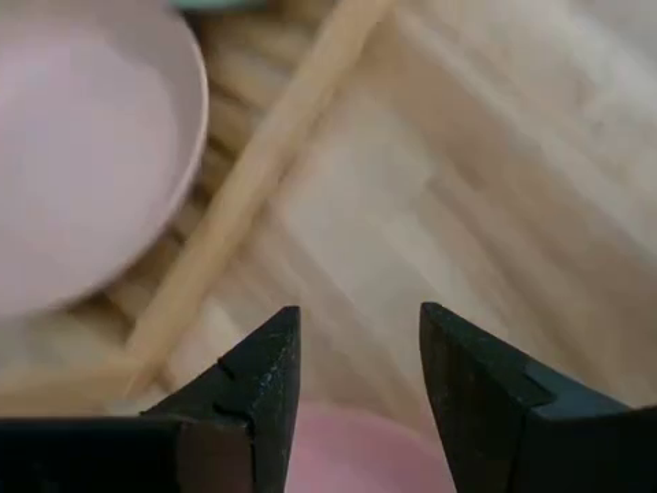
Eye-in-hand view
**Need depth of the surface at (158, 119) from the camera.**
25 cm

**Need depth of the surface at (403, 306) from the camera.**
21 cm

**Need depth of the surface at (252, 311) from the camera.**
22 cm

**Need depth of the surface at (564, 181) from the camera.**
19 cm

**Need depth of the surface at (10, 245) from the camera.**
24 cm

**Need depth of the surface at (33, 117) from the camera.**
28 cm

